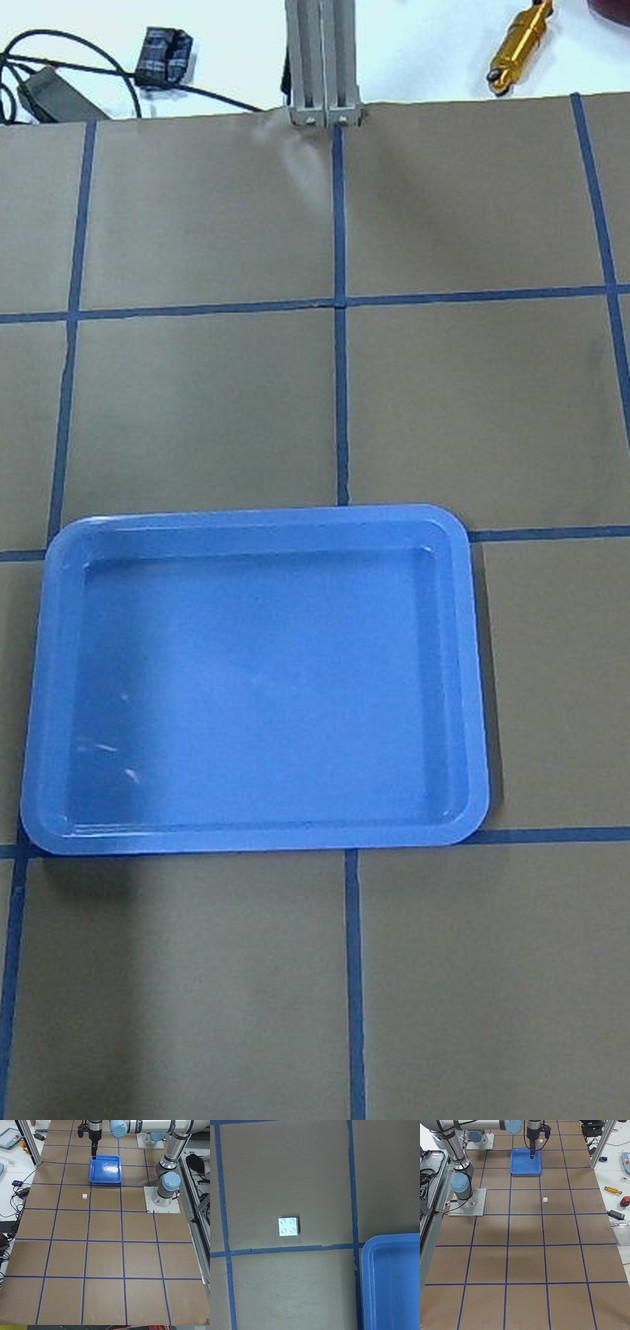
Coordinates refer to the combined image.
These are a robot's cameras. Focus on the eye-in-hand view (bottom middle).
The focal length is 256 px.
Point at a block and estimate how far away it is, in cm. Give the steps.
Location: (289, 1226)
Opposite edges: (279, 1227), (299, 1226)
Size in the image = √((299 - 279)² + (1227 - 1226)²) = 20 px
True size ≈ 3.9 cm
Distance = focal length × true size / size in the image = 256 × 3.9 / 20 = 49.9 cm
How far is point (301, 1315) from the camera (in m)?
0.493
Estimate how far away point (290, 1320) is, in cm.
49.4
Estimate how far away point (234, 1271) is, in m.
0.489
